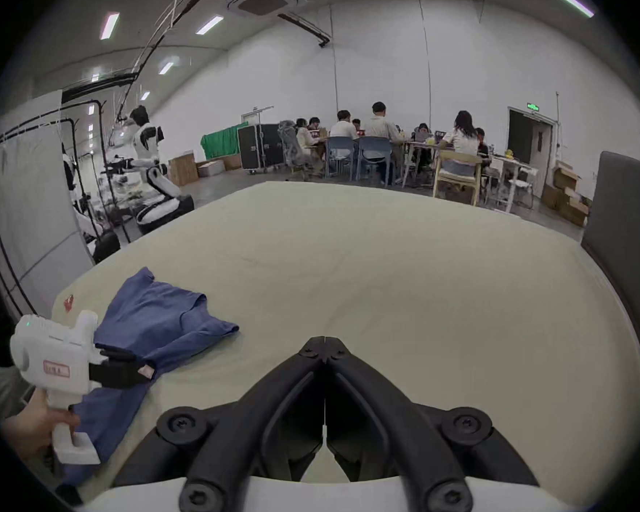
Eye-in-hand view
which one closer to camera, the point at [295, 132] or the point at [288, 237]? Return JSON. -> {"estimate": "point at [288, 237]"}
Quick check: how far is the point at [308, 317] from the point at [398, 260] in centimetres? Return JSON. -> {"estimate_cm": 25.6}
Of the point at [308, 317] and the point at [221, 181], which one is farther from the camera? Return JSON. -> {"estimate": "point at [221, 181]"}
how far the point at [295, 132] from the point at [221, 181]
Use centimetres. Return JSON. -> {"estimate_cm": 277.3}
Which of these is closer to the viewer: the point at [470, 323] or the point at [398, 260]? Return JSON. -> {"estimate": "point at [470, 323]"}
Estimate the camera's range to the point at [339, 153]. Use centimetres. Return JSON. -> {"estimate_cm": 298.1}
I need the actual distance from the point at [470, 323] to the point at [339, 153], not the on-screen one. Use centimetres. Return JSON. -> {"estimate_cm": 320.2}
